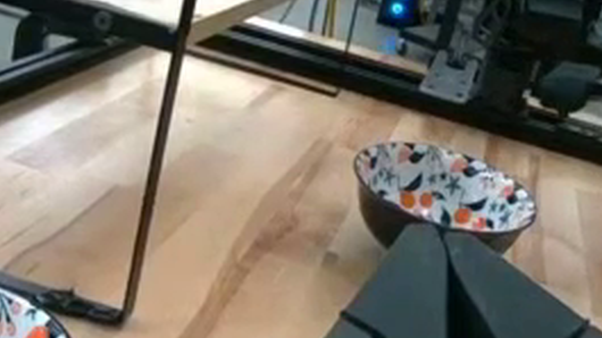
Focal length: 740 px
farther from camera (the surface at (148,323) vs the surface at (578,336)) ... the surface at (148,323)
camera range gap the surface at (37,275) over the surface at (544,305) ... 41.4cm
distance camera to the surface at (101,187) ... 60.7cm
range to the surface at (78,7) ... 38.7cm
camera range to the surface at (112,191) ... 60.7cm
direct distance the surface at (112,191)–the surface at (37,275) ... 12.7cm
